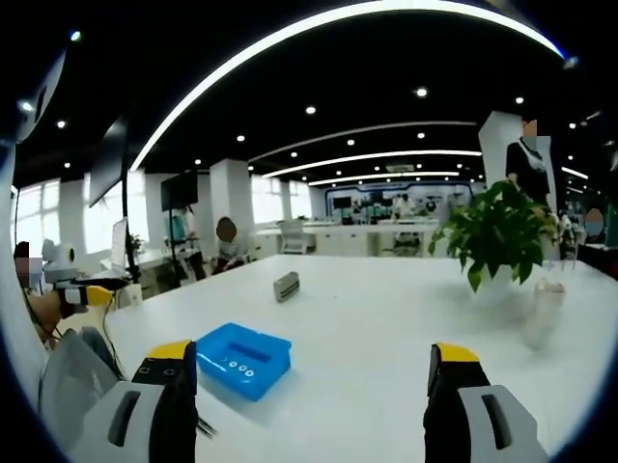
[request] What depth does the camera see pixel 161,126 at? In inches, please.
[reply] Approximately 70 in.
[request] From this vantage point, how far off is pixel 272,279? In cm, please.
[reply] I'd estimate 88 cm.
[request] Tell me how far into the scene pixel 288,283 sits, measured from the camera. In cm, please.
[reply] Pixel 288,283 sits about 65 cm away.
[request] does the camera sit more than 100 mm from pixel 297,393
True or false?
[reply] True
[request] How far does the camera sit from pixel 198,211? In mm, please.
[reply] I'd say 4289 mm.
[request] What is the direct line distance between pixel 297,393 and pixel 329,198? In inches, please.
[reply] approx 231 in
